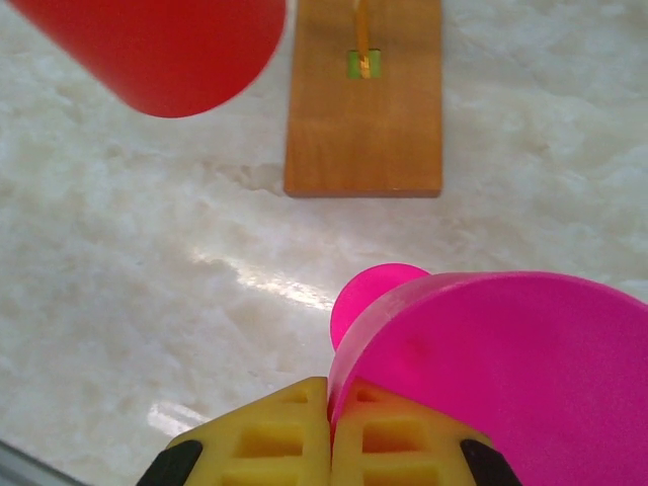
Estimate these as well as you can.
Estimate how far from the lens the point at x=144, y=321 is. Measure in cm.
32.8cm
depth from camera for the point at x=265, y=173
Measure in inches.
13.2in
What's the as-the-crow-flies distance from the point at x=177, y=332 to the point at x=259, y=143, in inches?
6.8in
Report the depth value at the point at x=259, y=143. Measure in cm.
34.1cm
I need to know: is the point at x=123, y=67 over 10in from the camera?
no
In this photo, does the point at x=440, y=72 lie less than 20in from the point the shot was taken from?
yes
